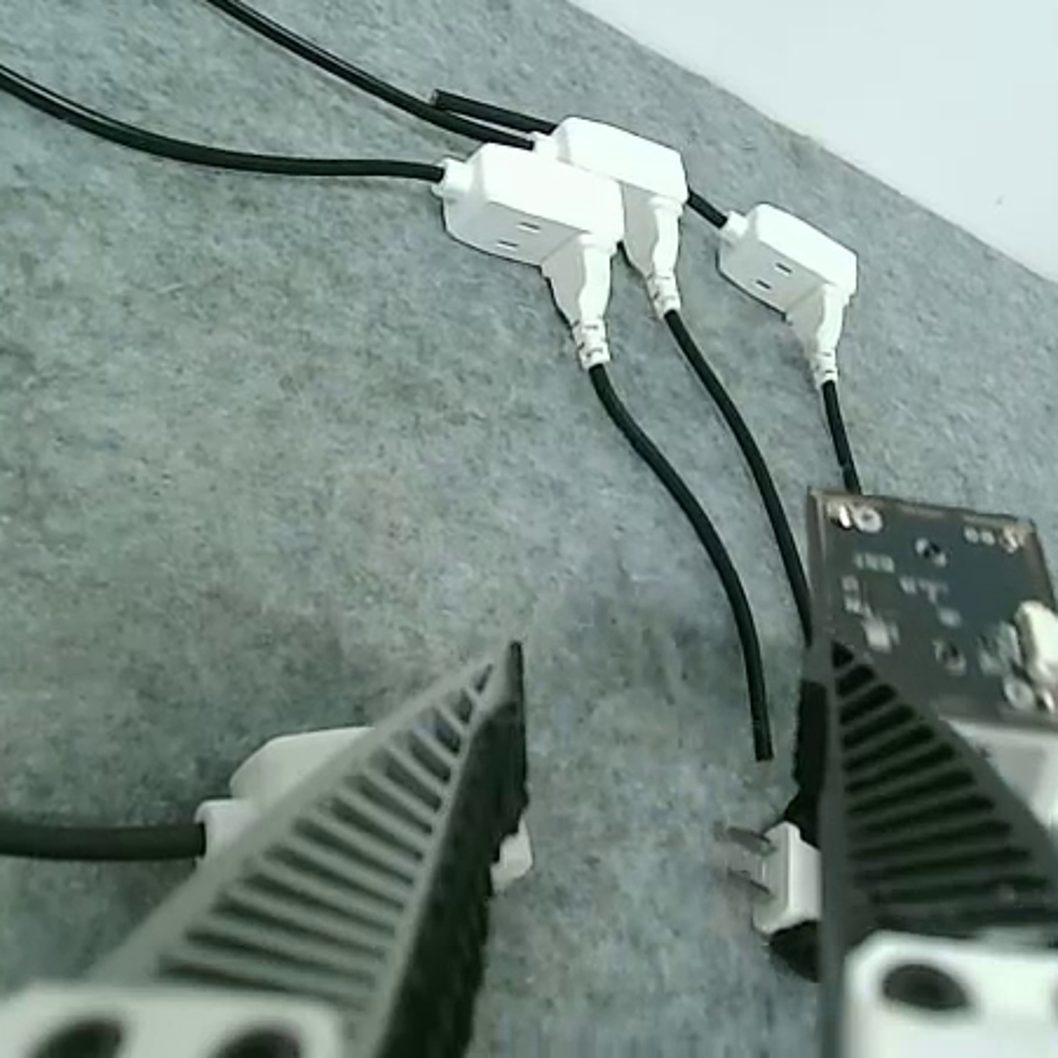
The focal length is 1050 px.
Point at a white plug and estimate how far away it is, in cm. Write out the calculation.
Pixel: (775, 259)
Edge pixels: (770, 306), (842, 246)
Size in the image = √((842 − 770)² + (306 − 246)²) = 94 px
True size ≈ 3.6 cm
Depth = focal length × true size ÷ size in the image = 1050 × 3.6 ÷ 94 = 40.2 cm
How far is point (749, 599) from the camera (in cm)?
31.5
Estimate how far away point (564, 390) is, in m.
0.313
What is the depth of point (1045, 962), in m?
0.078
